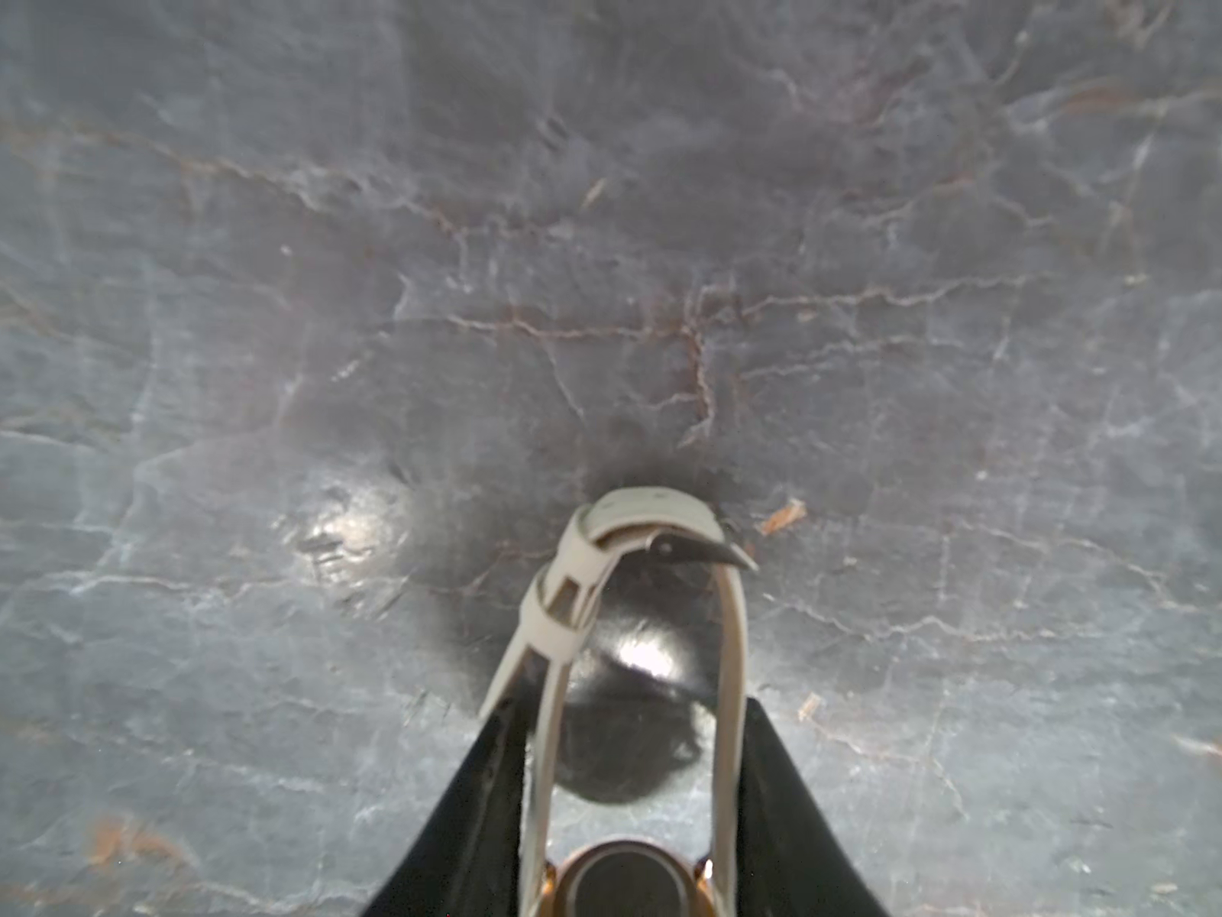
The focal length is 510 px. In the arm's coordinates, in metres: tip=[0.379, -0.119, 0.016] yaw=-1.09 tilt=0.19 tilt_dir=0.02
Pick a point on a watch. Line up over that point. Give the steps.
Watch: at (648, 508)
Going straight down, the gripper lands at: (626, 716)
Gap right in the image ≈ 0.003 m
Gap up in the image ≈ 0.044 m
Image right, in the arm's axes = (cos(yaw), sin(yaw)) = (cos(-1.09), sin(-1.09)) = (0.462, -0.887)
Image up, in the arm's axes = (-sin(yaw), cos(yaw)) = (0.887, 0.462)
Move = gap right × image right + gap up × image up = 0.003 × (0.462, -0.887) + 0.044 × (0.887, 0.462) = (0.040, 0.018) m
New position = tip + move = (0.379, -0.119) + (0.040, 0.018) = (0.419, -0.101) m
Length of the move = √(0.040² + 0.018²) = 0.044 m
Lined up before moving (within 0.02 m)? 0.044 ≥ 0.02, so no
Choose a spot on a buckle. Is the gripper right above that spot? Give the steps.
Buckle: at (692, 549)
Going straight down, the gripper lands at: (626, 716)
Gap right in the image ≈ 0.011 m
Gap up in the image ≈ 0.036 m
Image right, in the arm's axes = (cos(yaw), sin(yaw)) = (cos(-1.09), sin(-1.09)) = (0.462, -0.887)
Image up, in the arm's axes = (-sin(yaw), cos(yaw)) = (0.887, 0.462)
Move = gap right × image right + gap up × image up = 0.011 × (0.462, -0.887) + 0.036 × (0.887, 0.462) = (0.037, 0.007) m
New position = tip + move = (0.379, -0.119) + (0.037, 0.007) = (0.416, -0.112) m
Length of the move = √(0.037² + 0.007²) = 0.038 m
Lined up (within 0.02 m)? 0.038 ≥ 0.02, so no
